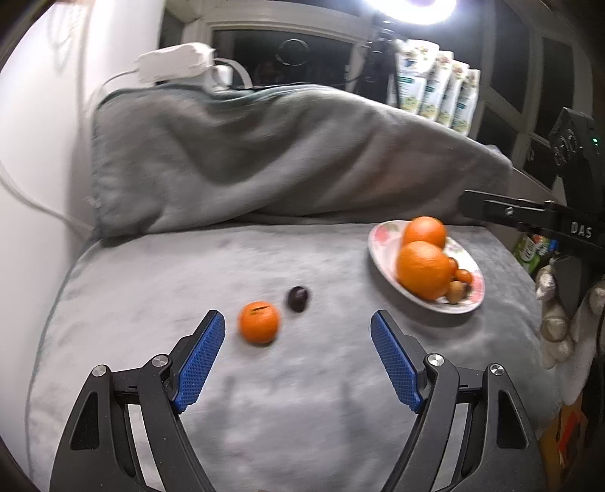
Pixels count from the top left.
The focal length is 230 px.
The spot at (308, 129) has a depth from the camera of 27.4 cm.
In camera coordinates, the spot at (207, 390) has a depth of 15.0 cm.
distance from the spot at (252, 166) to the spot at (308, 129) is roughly 8.9 cm
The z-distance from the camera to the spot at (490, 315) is 23.3 cm.
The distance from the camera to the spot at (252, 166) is 28.6 cm.
